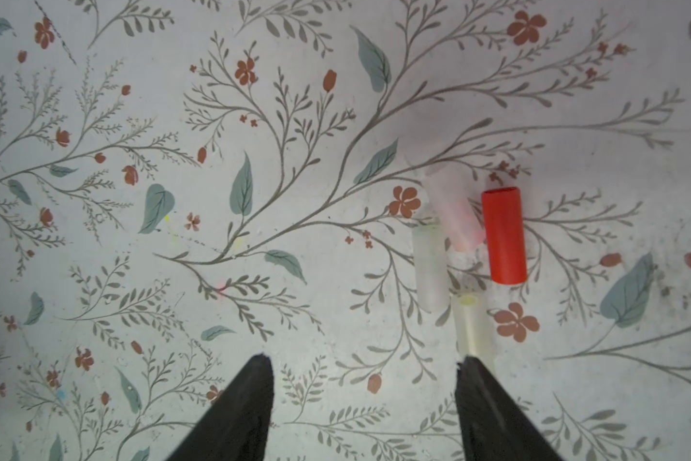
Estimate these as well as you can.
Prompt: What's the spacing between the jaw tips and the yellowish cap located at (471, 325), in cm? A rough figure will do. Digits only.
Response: 9

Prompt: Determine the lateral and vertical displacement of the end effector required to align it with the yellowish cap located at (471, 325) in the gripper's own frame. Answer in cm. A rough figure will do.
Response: right 5, down 4

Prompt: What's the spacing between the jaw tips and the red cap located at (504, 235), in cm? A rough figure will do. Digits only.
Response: 8

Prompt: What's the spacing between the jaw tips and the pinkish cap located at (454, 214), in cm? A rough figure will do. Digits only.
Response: 9

